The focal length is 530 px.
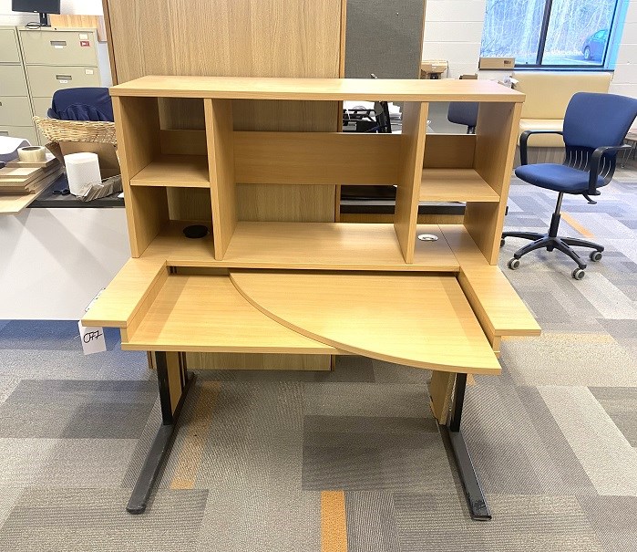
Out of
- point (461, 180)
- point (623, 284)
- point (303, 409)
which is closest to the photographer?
point (461, 180)

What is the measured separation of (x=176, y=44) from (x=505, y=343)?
75.1 inches

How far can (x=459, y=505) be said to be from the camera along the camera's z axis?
1.67 m

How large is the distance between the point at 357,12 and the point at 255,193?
2.14 m

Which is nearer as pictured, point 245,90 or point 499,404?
point 245,90

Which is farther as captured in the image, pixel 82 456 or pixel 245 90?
pixel 82 456

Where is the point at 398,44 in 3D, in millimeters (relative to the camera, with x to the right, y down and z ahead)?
(526, -1519, 3508)

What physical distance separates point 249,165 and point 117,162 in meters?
0.73

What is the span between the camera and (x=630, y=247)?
11.8ft

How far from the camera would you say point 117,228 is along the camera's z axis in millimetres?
2197

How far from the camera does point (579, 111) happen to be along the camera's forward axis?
334cm

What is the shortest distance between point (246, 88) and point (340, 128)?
0.47 m

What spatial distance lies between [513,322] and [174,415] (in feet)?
4.08

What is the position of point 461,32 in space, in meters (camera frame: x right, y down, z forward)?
(1.40, -2.37, 5.21)

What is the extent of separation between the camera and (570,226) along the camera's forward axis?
13.0 feet

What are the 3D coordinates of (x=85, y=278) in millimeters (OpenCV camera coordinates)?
(-1005, 12, 2303)

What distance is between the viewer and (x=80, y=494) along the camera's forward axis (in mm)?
1688

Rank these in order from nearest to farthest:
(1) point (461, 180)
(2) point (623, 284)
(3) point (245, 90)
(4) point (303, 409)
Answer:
(3) point (245, 90) → (1) point (461, 180) → (4) point (303, 409) → (2) point (623, 284)

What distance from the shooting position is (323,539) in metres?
1.55

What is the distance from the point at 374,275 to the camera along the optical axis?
174cm

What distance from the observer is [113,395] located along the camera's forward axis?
213 cm

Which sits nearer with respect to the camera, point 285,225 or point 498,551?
point 498,551

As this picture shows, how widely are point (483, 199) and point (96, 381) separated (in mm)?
1680
